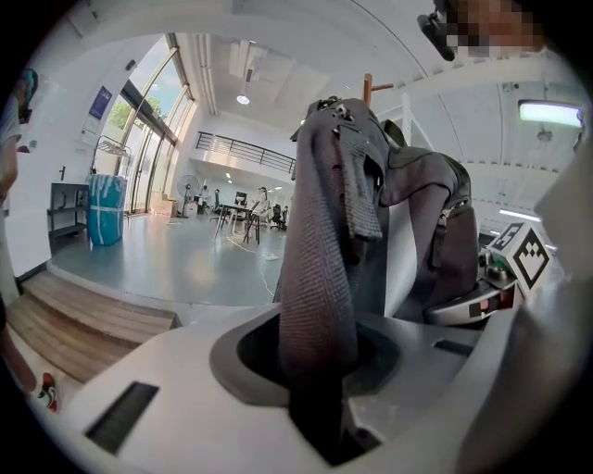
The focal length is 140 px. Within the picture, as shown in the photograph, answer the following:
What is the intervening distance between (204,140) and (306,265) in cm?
679.1

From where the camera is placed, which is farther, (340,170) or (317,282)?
(340,170)

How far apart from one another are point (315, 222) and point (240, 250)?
2507 mm

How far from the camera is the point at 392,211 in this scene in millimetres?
192

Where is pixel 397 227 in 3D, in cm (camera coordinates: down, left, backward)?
(-1.3, -14.9, -18.5)

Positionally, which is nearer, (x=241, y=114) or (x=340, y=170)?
(x=340, y=170)

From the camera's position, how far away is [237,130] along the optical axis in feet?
15.395

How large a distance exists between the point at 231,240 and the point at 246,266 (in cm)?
120.8

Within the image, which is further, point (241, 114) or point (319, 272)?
point (241, 114)

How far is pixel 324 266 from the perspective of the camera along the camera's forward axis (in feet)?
0.218

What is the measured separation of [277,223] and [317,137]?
548.8cm

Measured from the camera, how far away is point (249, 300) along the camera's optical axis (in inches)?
45.93

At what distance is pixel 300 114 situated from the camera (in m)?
4.610

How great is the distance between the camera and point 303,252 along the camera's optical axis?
0.070 m

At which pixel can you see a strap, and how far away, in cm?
(321, 278), 6.6 cm

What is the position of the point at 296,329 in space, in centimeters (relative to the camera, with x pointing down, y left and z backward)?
(4.9, 0.2, -6.5)

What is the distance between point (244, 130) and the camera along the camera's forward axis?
4788 mm

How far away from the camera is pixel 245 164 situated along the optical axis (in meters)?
5.224
